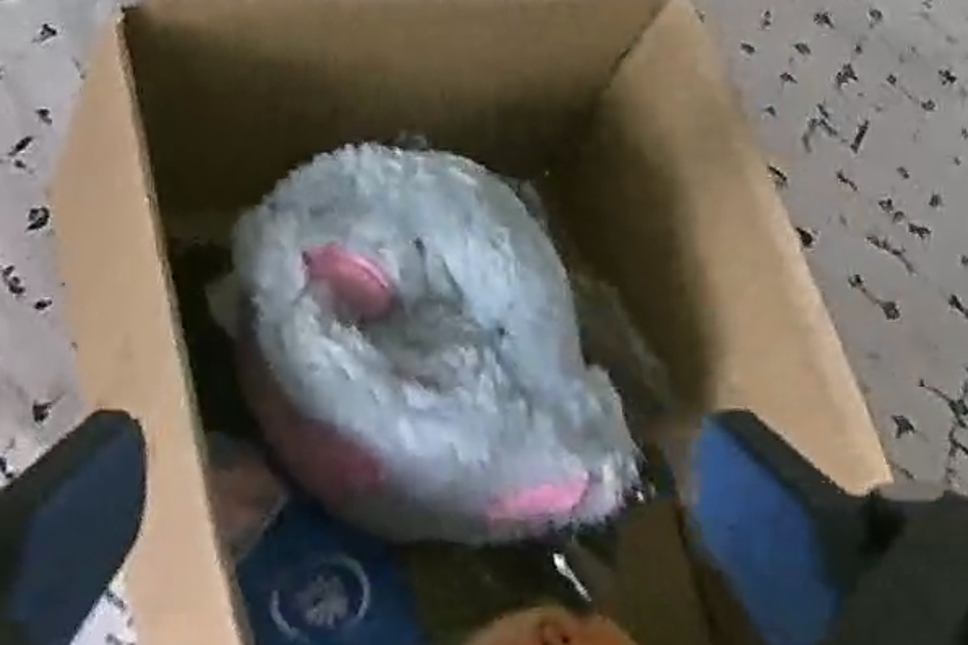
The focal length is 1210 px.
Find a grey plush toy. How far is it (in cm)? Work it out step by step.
Position in the image: (426, 346)
Edges: (292, 171), (558, 540)
Span in pixels = sqrt((558 - 292)^2 + (540 - 171)^2) = 455 px
Physical span ≈ 10.7 cm
Depth = focal length * physical span / span in pixels = 1210 * 10.7 / 455 = 28.5 cm
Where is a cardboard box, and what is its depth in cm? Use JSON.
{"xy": [117, 298], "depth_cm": 27.0}
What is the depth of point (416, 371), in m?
0.255
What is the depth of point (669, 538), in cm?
33.0
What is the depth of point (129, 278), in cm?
26.1
